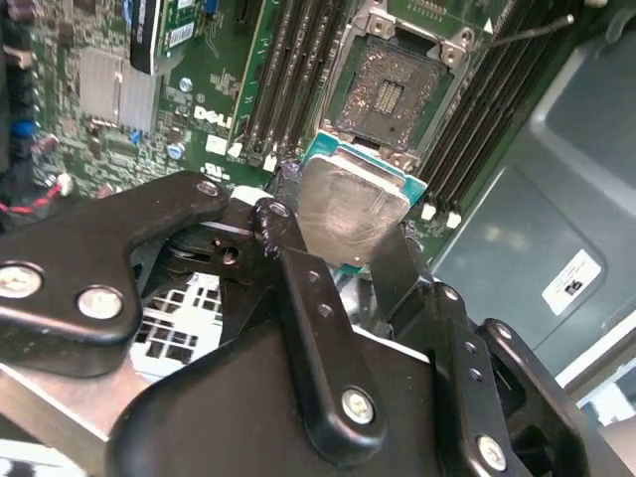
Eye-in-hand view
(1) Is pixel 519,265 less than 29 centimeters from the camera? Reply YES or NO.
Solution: YES
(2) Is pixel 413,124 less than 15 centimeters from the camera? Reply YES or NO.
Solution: NO
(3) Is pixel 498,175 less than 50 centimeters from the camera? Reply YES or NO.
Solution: YES
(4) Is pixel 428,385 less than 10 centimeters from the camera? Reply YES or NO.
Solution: YES
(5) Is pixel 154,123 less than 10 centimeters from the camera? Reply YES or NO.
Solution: NO
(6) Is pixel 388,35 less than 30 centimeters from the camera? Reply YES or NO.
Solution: YES
